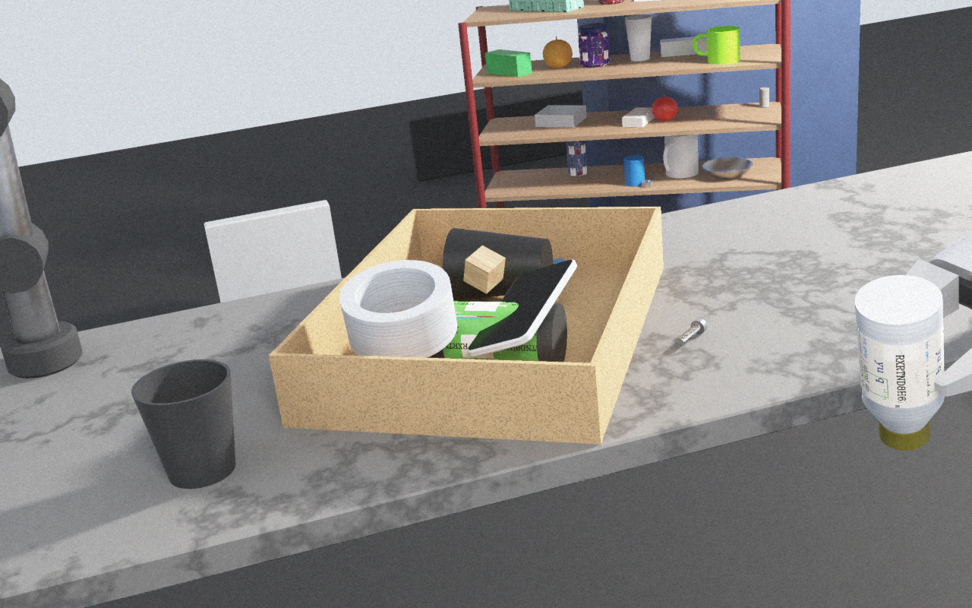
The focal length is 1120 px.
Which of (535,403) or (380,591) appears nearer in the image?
(535,403)

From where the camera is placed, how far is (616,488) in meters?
2.213

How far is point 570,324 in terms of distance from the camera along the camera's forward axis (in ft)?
3.888

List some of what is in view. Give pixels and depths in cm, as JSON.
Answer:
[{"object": "block", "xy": [484, 269], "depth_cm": 117.2}, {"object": "bolt", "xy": [695, 329], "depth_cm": 112.6}]

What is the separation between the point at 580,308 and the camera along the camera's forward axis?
1.220 metres

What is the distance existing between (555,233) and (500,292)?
130 millimetres

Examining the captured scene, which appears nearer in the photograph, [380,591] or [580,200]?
[380,591]

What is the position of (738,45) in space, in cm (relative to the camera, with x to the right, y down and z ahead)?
(61.9, -63.2, 275.8)

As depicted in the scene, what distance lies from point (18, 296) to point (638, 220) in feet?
2.233

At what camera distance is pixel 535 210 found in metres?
1.319

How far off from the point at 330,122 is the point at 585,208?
4.178 metres

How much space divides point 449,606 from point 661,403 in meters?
1.036

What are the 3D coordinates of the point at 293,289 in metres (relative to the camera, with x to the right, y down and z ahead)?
(-0.234, -0.017, 1.367)

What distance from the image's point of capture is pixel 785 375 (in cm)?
103.9

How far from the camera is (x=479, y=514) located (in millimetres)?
2177

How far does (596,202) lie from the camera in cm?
333.1

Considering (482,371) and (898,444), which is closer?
(898,444)

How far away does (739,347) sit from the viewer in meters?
1.101
